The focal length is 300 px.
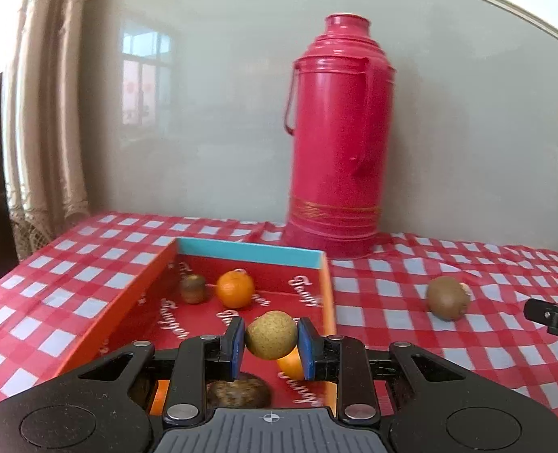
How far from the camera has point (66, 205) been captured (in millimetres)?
531

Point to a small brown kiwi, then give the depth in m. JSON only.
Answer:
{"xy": [193, 289], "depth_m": 0.295}

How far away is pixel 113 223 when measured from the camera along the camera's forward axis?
0.501 metres

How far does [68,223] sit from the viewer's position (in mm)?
542

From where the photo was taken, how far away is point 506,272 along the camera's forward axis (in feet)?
1.330

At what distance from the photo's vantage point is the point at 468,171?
0.501 m

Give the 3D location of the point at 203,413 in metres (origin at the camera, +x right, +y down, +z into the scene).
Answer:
(-0.017, 0.042, 0.058)

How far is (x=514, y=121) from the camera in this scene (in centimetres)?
44.9

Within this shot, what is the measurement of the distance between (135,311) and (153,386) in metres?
0.172

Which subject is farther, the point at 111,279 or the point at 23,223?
the point at 23,223

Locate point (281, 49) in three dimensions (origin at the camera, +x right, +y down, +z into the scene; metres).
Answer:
(0.006, -0.318, 0.475)

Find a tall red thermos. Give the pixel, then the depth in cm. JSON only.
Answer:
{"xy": [337, 142], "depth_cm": 37.4}

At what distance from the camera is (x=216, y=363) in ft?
0.300

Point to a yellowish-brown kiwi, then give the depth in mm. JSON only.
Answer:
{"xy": [271, 335], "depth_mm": 123}

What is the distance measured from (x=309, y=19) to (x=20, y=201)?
0.664 meters

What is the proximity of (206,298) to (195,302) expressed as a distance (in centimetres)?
1.7

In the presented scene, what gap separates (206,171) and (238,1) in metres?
0.346

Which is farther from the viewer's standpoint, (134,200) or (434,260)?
(134,200)

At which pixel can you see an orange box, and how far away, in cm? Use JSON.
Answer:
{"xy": [122, 308], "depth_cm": 21.1}

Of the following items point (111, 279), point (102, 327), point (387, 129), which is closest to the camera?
point (102, 327)

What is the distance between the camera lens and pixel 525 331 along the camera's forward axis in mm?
262
